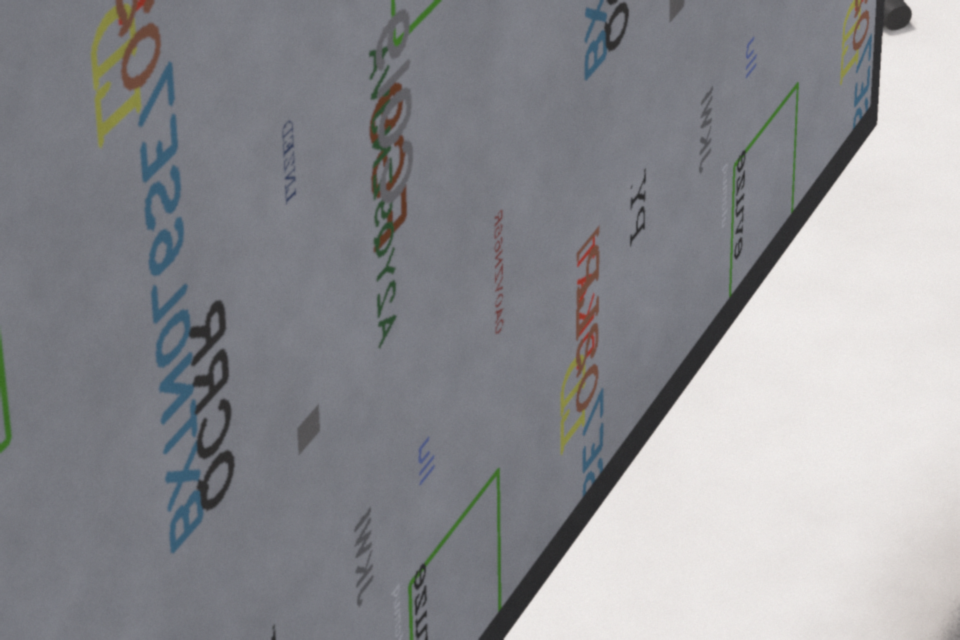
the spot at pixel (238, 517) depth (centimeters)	65.7
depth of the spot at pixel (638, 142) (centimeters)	81.2
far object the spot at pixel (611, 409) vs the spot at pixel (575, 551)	spot at pixel (575, 551)
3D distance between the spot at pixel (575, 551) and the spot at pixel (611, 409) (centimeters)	21.7
